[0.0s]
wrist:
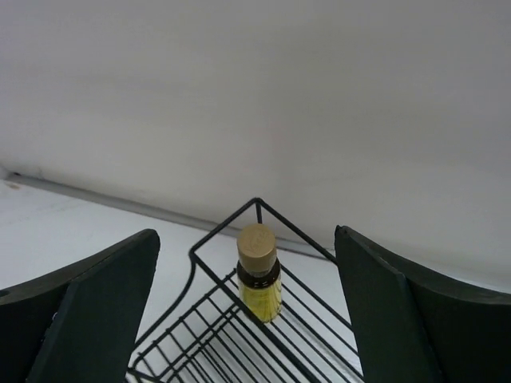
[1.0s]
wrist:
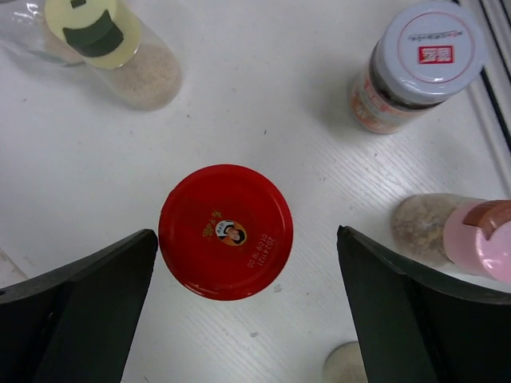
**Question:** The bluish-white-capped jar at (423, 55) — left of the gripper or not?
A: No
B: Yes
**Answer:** A: No

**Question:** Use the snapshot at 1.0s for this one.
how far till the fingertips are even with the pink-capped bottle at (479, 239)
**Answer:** 10 millimeters

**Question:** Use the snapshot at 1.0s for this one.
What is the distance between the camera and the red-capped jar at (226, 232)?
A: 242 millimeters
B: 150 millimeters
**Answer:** B: 150 millimeters

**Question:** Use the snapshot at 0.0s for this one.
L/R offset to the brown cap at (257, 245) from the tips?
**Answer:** 6 millimeters to the right

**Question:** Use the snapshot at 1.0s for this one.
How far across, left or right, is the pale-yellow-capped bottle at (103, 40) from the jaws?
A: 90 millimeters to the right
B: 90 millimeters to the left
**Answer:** B: 90 millimeters to the left

